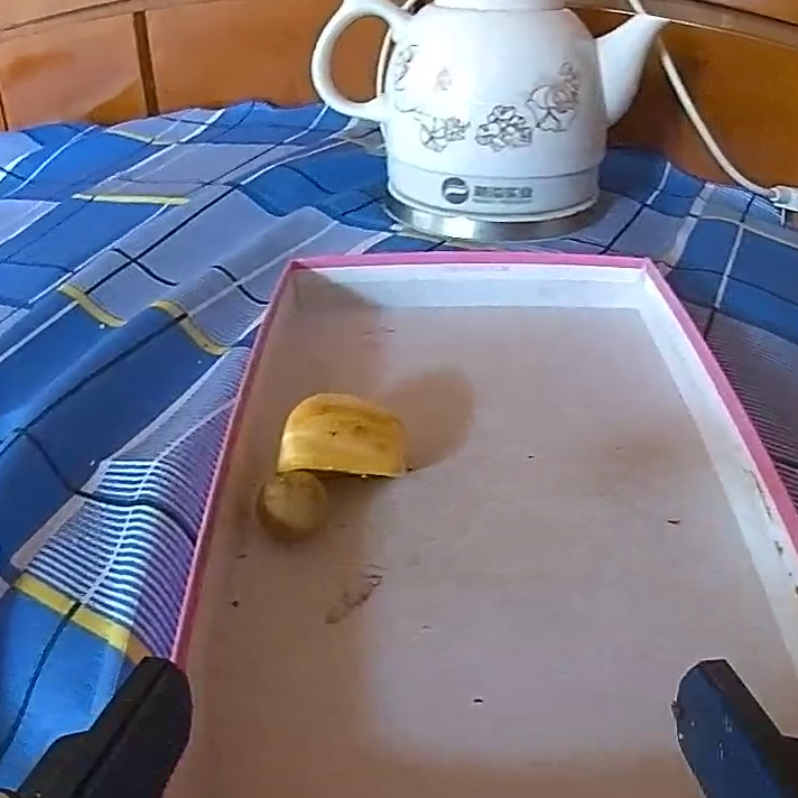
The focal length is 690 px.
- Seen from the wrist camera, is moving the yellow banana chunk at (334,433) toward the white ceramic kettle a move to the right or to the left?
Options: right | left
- right
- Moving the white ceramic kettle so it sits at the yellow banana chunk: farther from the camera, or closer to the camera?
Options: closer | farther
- closer
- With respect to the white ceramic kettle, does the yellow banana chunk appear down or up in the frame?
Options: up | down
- down
